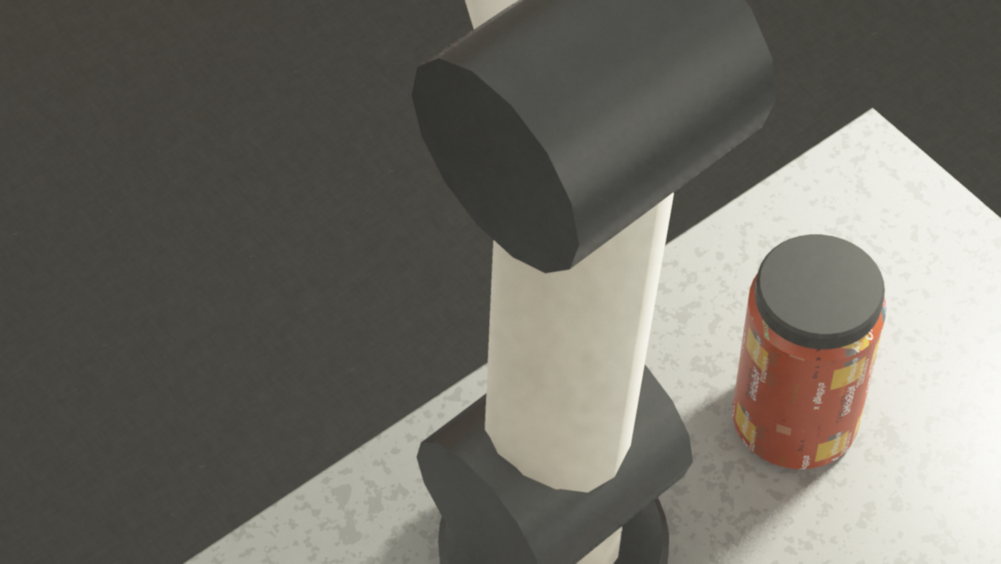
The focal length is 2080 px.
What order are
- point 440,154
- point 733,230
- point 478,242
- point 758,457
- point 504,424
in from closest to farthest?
point 440,154
point 504,424
point 758,457
point 733,230
point 478,242

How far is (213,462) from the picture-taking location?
7.481ft

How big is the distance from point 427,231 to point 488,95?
5.360 ft

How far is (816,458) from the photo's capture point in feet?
4.20

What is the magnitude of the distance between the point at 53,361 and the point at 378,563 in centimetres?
118.2

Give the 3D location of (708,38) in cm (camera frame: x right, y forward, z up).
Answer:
(8.5, 84.7, 9.9)

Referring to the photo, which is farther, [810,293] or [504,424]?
[810,293]

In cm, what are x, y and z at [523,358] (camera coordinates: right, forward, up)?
(1.1, 100.5, -3.7)

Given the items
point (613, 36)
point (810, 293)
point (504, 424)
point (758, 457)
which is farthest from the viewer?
point (758, 457)

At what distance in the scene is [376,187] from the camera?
2.50 meters

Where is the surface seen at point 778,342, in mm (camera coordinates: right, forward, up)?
(160, 1195, -35)

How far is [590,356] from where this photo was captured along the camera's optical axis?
3.247ft

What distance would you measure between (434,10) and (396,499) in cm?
145.4

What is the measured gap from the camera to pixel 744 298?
1.37 m

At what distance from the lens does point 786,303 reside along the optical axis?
3.900 ft

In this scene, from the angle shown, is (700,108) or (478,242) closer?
(700,108)

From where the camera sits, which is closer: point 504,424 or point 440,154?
point 440,154

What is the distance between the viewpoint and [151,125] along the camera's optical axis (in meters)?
2.56

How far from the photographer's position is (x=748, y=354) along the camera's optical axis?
123.3cm

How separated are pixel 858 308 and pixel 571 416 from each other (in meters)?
0.23

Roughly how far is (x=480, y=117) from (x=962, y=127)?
5.875 ft

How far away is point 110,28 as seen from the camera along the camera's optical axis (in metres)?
2.65

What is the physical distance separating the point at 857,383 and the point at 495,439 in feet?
0.82
